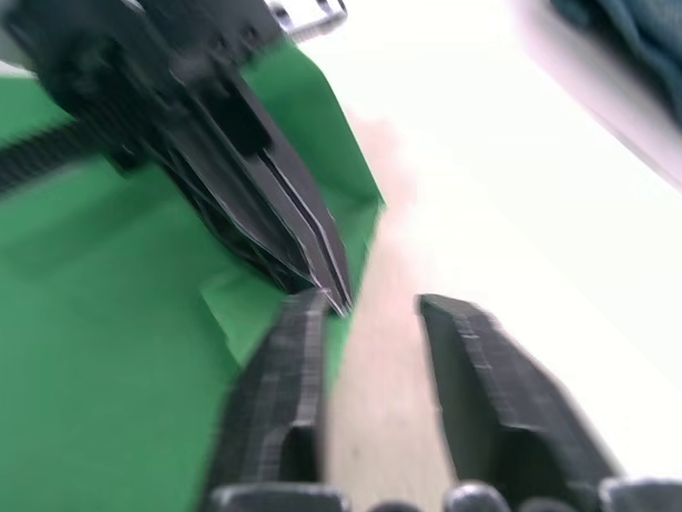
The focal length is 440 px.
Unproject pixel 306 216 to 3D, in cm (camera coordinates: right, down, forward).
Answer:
(-1.0, -1.2, 13.0)

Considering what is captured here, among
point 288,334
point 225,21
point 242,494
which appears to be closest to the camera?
point 242,494

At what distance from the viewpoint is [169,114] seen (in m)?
0.11

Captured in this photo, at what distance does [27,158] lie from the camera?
0.11 meters

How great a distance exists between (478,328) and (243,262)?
85 mm

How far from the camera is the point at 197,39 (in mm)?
106

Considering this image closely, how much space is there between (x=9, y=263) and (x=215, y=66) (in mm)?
93

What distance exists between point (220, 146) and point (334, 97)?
0.05 m

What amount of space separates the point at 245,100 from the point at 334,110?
42 millimetres

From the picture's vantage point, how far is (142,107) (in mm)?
112

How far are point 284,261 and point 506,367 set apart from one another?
0.07 meters

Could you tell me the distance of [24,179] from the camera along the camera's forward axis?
4.31 inches

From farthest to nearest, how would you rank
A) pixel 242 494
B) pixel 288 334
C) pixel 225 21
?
pixel 225 21 → pixel 288 334 → pixel 242 494

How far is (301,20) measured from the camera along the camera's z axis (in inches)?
5.59

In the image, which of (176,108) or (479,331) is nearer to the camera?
(479,331)

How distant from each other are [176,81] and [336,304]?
0.07 meters

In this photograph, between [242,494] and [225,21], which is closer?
[242,494]

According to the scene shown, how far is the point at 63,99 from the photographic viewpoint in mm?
114

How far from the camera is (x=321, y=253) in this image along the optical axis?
12.9 centimetres

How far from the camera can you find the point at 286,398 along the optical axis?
6.2 cm

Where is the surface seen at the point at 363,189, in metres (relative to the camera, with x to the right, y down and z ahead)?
(0.008, -0.025, 0.165)

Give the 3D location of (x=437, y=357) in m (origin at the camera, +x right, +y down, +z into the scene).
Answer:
(0.019, 0.020, 0.086)

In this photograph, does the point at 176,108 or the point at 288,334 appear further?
the point at 176,108
